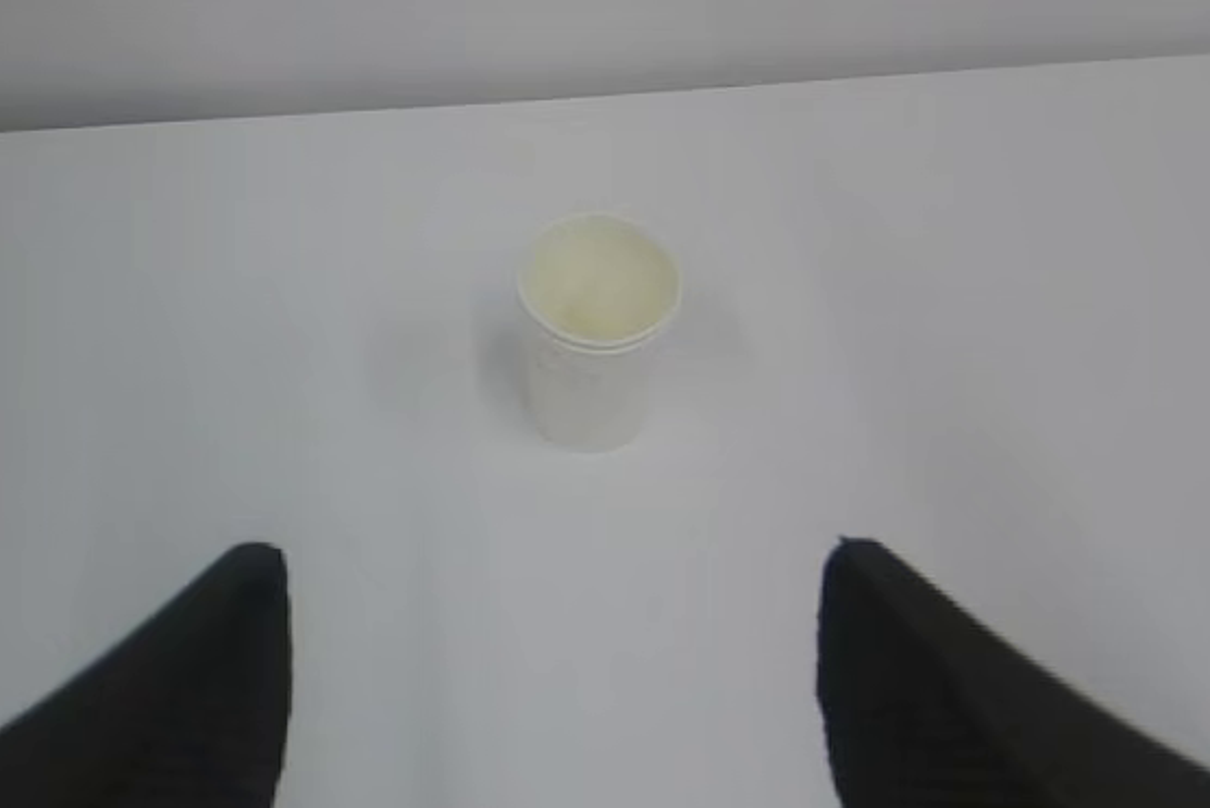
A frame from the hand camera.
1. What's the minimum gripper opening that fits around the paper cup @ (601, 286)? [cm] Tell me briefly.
Side to side, the width of the paper cup @ (601, 286) is about 5.3cm.
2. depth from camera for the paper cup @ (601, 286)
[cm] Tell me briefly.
From the lens, the paper cup @ (601, 286) is about 47.5cm away.
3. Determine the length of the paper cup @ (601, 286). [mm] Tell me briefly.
Tip to tip, the paper cup @ (601, 286) measures about 104mm.
